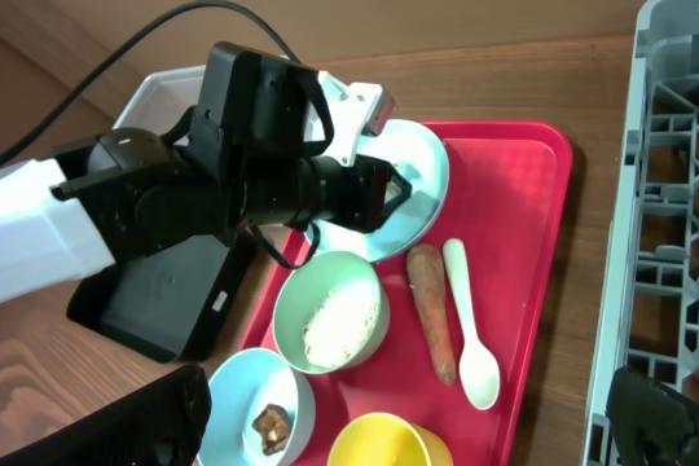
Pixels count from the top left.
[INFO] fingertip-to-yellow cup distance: 247 millimeters.
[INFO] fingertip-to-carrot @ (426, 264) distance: 292 millimeters.
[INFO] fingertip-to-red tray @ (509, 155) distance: 375 millimeters.
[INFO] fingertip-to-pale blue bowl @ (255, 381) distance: 380 millimeters.
